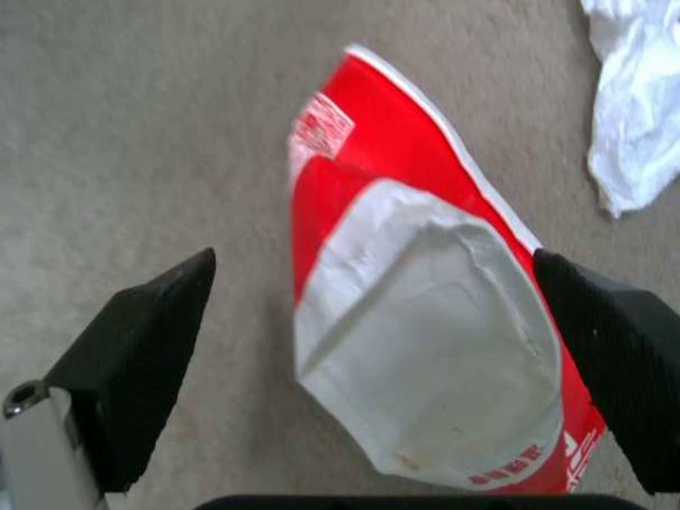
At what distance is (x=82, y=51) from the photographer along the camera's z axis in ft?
0.572

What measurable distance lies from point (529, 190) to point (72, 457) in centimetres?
19.8

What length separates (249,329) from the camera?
169 millimetres

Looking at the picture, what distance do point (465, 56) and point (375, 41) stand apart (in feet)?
0.159

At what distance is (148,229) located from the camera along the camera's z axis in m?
0.169

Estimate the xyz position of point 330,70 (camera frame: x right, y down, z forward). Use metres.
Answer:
(-0.005, -0.070, 0.184)

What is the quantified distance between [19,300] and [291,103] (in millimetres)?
141

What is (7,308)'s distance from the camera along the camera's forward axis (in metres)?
0.161

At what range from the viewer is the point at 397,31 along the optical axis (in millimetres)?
190

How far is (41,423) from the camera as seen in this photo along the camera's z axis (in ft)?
0.205

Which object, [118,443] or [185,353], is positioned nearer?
[118,443]

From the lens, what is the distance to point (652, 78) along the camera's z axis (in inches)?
7.19

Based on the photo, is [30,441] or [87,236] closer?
[30,441]

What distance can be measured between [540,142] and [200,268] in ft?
0.578

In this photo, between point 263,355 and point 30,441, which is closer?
point 30,441

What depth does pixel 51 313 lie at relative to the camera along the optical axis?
162mm

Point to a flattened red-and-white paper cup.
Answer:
(430,316)

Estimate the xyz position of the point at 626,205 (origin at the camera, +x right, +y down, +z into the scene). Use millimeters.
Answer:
(148, -19, 183)
